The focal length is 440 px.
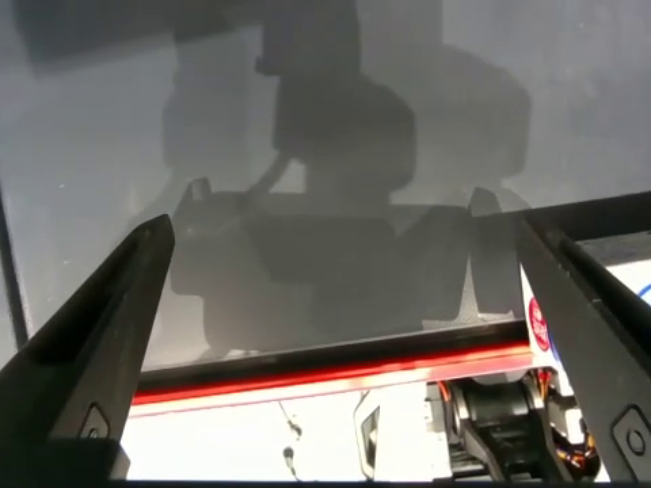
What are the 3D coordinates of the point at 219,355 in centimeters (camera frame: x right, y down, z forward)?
(-4.0, 4.2, 16.4)

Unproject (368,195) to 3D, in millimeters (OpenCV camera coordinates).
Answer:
(15, -17, 161)

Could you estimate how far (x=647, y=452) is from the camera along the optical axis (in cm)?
7.7

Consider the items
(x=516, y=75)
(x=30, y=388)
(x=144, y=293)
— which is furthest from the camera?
(x=516, y=75)

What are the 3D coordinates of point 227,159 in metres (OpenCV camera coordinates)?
(-0.036, -0.031, 0.164)

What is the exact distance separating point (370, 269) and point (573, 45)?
0.102 metres

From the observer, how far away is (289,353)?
0.537 ft

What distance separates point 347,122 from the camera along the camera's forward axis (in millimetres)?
161

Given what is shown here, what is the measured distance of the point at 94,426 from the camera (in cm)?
7.9

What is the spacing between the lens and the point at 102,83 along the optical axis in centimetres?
16.6

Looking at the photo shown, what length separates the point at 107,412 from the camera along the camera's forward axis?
0.086m

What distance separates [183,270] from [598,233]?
0.149 metres

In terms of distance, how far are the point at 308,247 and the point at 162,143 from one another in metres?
0.067

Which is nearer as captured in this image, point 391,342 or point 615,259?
point 615,259

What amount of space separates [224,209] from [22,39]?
0.102 meters

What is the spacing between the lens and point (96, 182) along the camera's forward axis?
16.7 cm

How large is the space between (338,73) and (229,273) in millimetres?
82

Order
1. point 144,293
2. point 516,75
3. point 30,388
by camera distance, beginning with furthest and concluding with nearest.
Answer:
point 516,75 → point 144,293 → point 30,388

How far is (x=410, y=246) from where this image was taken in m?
0.161

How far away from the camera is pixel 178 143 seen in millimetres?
165

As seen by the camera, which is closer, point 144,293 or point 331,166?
point 144,293

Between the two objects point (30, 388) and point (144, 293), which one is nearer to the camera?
point (30, 388)

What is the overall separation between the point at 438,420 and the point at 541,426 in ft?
0.553
